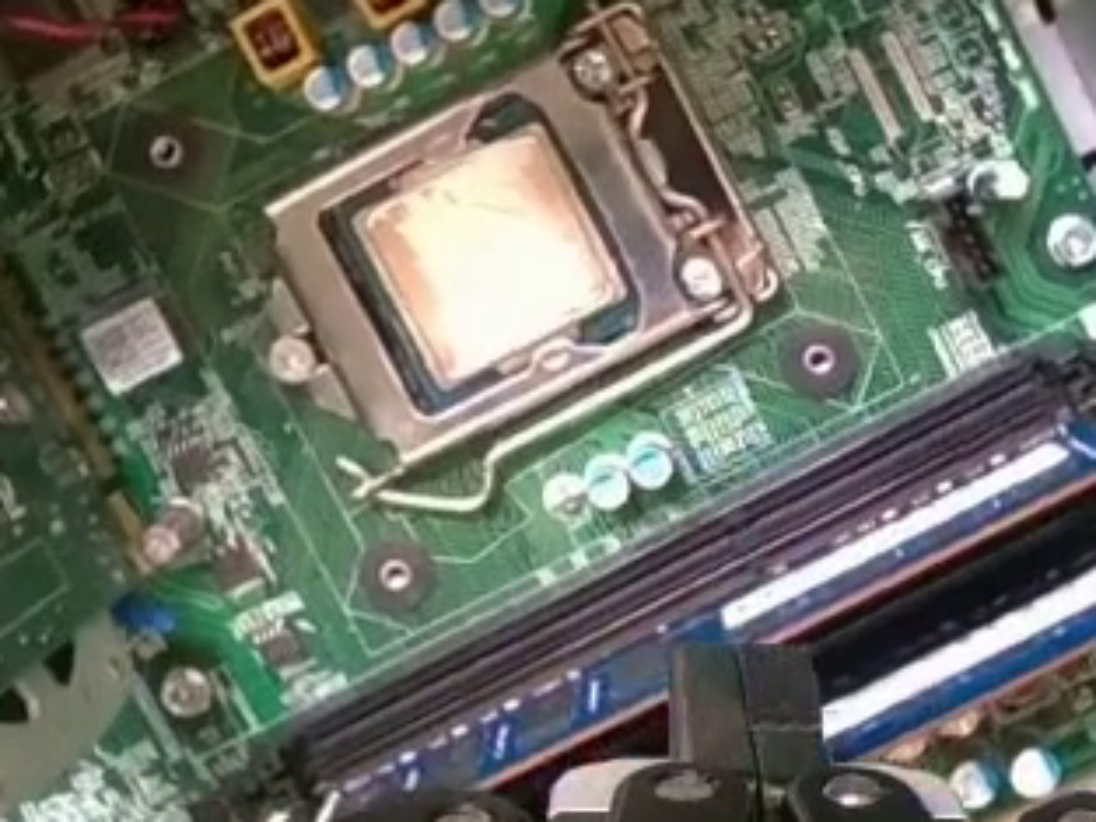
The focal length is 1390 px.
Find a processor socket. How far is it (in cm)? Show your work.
Position in the image: (523, 257)
Edge pixels: (289, 381), (713, 149)
Apparent span = √((713 - 289)² + (381 - 149)²) = 483 px
Physical span ≈ 7.4 cm
Distance from the camera = focal length × physical span / apparent span = 1390 × 7.4 / 483 = 21.3 cm
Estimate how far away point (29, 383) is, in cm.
20.4
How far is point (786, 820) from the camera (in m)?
0.12
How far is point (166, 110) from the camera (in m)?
0.21
